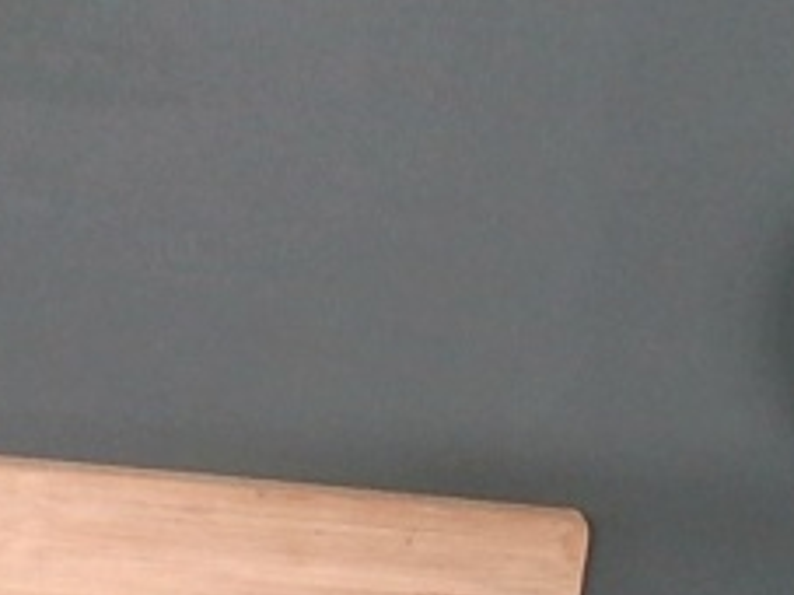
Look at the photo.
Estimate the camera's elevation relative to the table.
519 mm
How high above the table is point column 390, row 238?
0 mm
